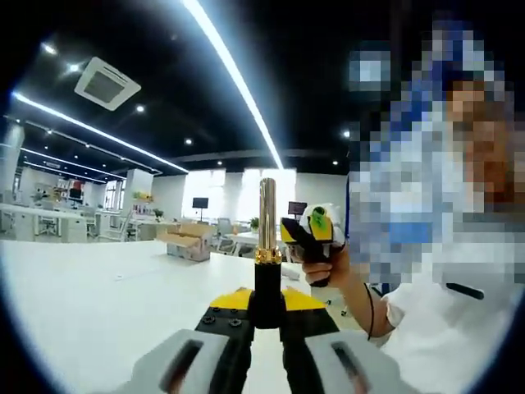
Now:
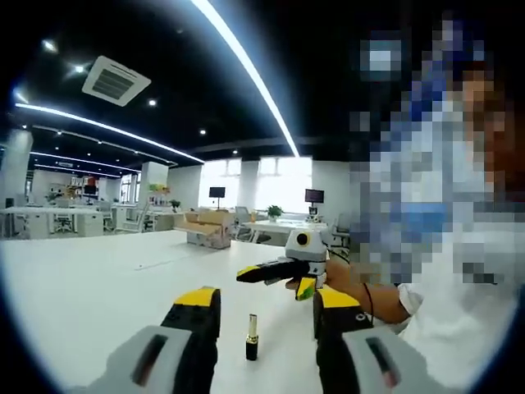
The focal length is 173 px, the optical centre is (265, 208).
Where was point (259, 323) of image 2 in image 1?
hidden
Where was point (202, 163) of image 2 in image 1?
[186, 173]
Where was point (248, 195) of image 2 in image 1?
[231, 207]
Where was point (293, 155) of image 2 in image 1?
[277, 167]
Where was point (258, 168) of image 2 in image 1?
[242, 180]
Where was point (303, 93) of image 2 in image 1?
[289, 106]
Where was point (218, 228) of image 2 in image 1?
[197, 241]
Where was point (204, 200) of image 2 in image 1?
[187, 210]
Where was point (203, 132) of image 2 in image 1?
[188, 142]
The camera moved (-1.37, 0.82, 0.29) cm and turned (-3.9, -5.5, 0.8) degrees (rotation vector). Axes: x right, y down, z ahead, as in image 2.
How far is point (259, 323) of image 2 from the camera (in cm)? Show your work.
In image 1: hidden, so can't triangulate
Depth by eye ≈ 28.1 cm
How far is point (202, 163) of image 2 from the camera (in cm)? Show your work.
In image 1: (186, 173)
Lens distortion: too large to triangulate
Depth by eye ≈ 565.8 cm
